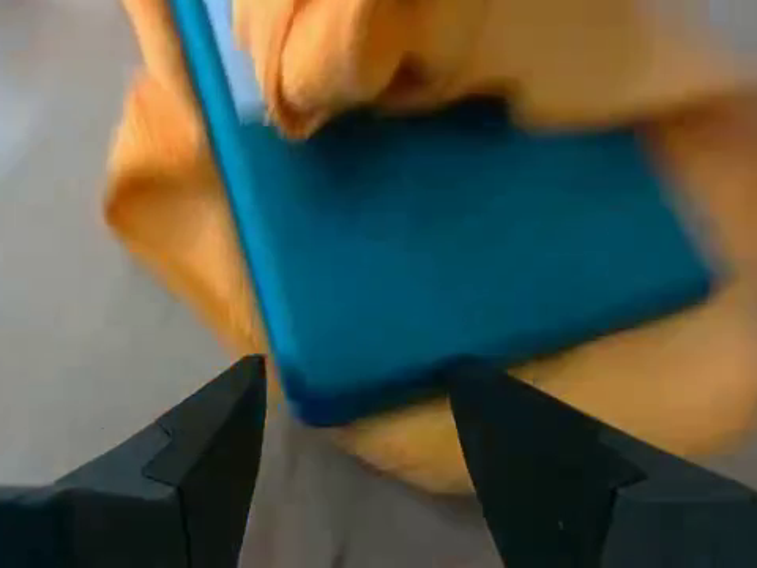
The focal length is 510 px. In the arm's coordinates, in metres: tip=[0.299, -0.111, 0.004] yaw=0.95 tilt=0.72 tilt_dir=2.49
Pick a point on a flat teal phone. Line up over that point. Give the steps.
Flat teal phone: pixel (464, 221)
Where the gripper would land: (356, 377)
Gap right in the image ≈ 0.026 m
Gap up in the image ≈ 0.037 m
Image right, in the arm's axes = (cos(yaw), sin(yaw)) = (cos(0.95), sin(0.95)) = (0.582, 0.813)
Image up, in the arm's axes = (-sin(yaw), cos(yaw)) = (-0.813, 0.582)
Move = gap right × image right + gap up × image up = 0.026 × (0.582, 0.813) + 0.037 × (-0.813, 0.582) = (-0.015, 0.043) m
Goal = tip + move = (0.299, -0.111) + (-0.015, 0.043) = (0.284, -0.068) m
Distance to move = √((-0.015)² + 0.043²) = 0.046 m
Lined up to begin with (within 0.02 m)? 0.046 ≥ 0.02, so no
